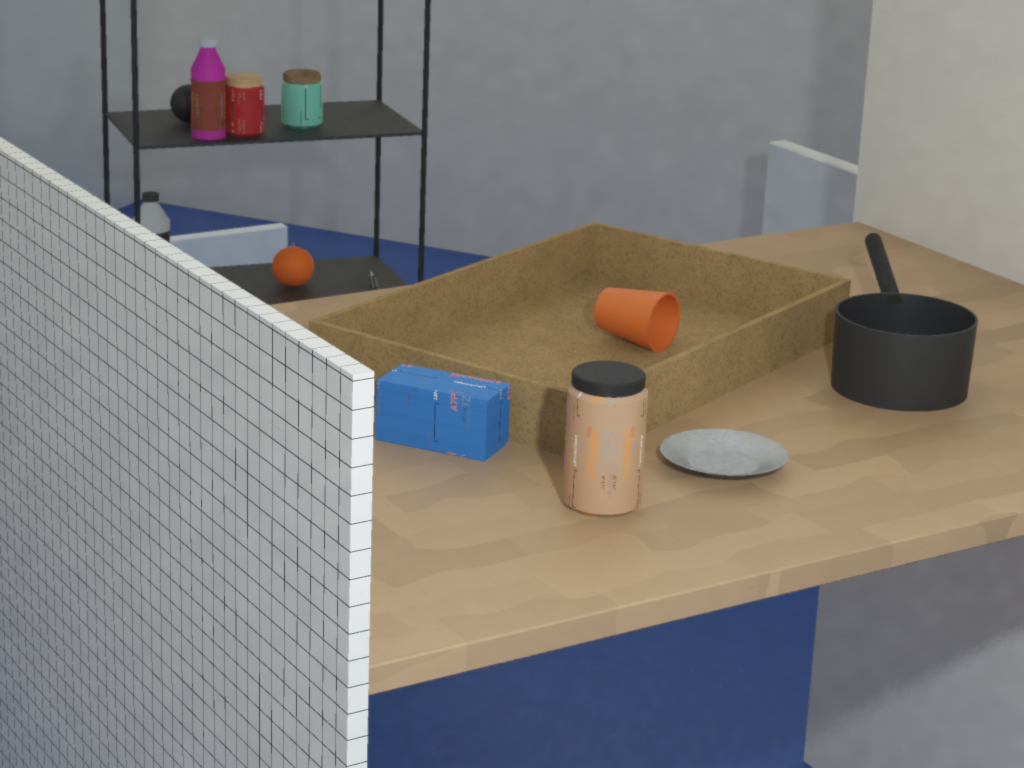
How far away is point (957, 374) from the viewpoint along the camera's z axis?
267.7 centimetres

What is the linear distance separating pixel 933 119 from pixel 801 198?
143.1cm

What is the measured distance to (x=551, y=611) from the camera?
6.942 ft

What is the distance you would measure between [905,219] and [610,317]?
0.733m

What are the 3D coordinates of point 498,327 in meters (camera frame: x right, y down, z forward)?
(-0.017, -0.073, 2.903)

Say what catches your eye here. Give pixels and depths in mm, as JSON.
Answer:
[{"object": "cup", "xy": [639, 316], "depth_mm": 2802}, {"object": "box", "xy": [443, 412], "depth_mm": 2470}]

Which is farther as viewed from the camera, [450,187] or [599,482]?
[450,187]

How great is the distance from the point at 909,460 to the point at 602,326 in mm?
494

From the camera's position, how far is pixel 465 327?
9.506 ft

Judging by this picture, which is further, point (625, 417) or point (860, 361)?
point (860, 361)

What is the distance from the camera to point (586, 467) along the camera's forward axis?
2313 mm

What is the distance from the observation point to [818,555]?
226.2 centimetres

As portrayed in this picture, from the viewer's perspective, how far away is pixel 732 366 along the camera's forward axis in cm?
270.2

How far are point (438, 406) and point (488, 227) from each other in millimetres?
4078

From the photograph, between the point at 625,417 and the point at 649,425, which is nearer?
the point at 625,417

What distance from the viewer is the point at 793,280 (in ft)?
9.689

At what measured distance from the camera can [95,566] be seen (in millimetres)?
2487

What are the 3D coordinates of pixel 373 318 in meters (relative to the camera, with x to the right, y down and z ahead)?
(-0.169, -0.080, 2.756)
